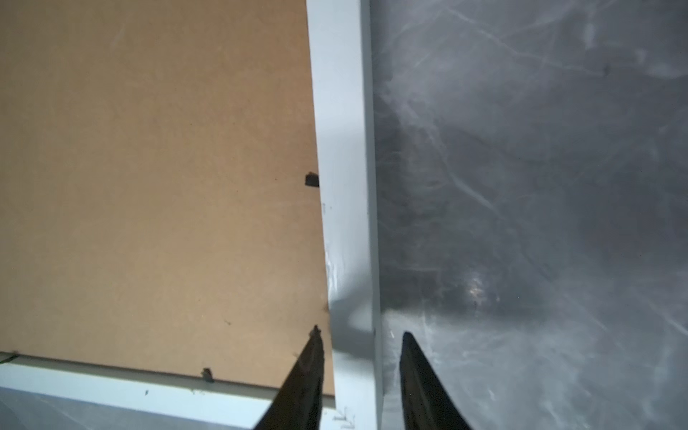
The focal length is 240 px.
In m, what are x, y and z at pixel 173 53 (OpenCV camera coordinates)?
(-0.076, -0.059, 0.097)

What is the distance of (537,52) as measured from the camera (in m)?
0.09

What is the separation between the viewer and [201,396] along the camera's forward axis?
120mm

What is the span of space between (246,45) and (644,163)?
0.16 metres

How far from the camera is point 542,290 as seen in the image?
4.10 inches

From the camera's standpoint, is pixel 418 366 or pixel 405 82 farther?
pixel 405 82

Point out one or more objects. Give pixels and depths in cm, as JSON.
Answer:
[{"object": "table", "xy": [522, 187], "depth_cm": 9.8}]

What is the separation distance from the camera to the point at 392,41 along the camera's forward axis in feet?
0.32

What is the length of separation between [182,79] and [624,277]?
0.20 metres

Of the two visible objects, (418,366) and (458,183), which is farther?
(458,183)

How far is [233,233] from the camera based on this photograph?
10.7cm

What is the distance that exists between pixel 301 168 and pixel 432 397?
8.3 centimetres

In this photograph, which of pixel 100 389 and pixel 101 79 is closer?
pixel 101 79

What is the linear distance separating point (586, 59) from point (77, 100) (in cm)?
21.0

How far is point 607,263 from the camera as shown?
9.8cm

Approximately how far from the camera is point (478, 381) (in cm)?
11.6

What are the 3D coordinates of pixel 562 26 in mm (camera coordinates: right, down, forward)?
(73, -62, 87)

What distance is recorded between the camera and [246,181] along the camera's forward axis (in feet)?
0.34
